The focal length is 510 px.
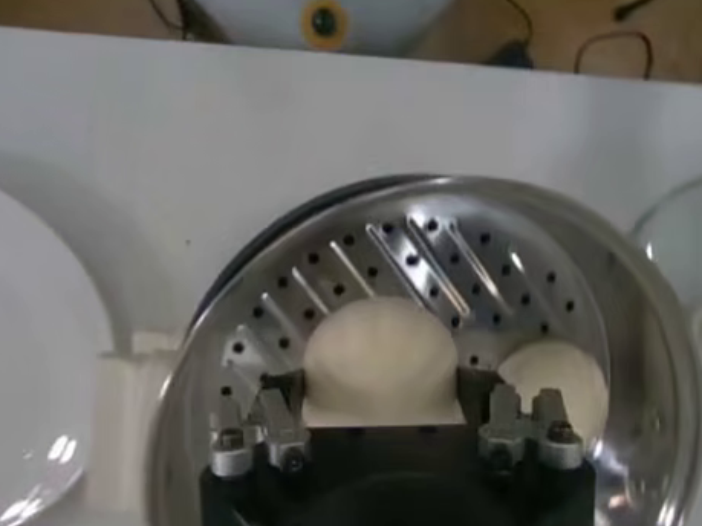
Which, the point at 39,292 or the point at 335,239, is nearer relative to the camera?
the point at 335,239

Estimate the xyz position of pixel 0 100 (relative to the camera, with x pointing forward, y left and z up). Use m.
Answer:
(0.400, 0.269, 0.125)

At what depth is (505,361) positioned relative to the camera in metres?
0.311

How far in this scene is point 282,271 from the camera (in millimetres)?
291

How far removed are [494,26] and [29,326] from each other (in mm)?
1154

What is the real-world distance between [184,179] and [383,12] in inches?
27.08

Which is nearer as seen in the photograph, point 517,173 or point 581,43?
point 517,173

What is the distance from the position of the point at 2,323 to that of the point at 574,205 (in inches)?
17.08

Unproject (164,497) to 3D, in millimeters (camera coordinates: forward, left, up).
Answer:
(242, 89, -112)

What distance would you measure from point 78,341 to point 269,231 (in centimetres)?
24.1

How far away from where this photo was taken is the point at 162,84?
416 millimetres

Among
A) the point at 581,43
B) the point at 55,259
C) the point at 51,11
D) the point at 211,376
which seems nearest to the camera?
the point at 211,376

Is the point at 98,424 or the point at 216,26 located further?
the point at 216,26

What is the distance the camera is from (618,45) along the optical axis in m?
1.240

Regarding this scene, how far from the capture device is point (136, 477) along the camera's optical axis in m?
0.250

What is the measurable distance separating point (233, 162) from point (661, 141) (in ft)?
1.339

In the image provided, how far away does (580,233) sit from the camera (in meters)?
0.284

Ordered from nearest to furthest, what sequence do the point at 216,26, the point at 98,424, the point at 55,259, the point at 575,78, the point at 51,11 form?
the point at 98,424 < the point at 55,259 < the point at 575,78 < the point at 216,26 < the point at 51,11

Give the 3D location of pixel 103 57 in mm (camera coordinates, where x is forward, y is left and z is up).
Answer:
(406, 194, 161)

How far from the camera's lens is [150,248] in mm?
433

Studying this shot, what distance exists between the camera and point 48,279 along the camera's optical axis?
40.8 centimetres

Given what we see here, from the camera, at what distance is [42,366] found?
42.5 cm

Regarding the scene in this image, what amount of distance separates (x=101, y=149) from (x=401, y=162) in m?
0.249
